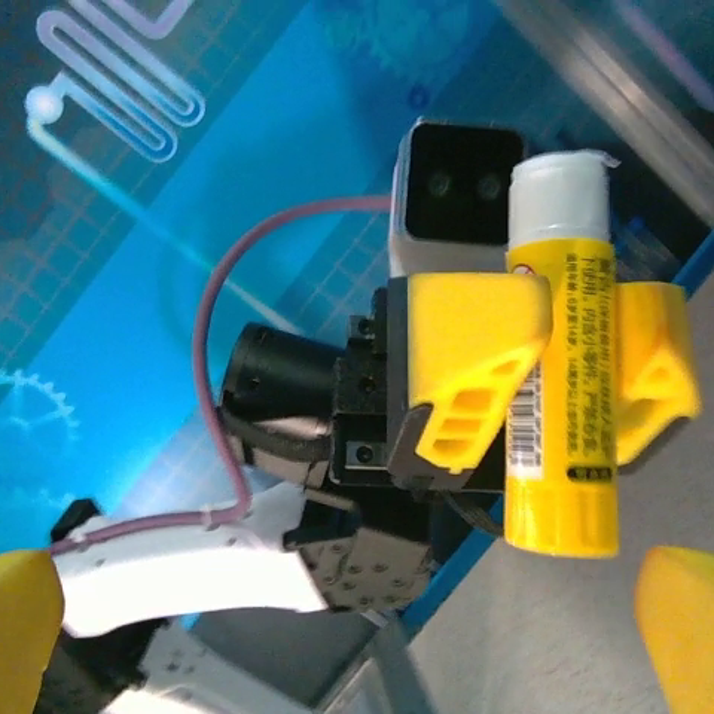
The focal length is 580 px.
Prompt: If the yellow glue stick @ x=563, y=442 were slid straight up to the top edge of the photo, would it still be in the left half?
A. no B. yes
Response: A. no

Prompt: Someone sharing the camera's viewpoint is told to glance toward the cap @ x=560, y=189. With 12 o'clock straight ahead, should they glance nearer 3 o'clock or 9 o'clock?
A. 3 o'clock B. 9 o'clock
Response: A. 3 o'clock

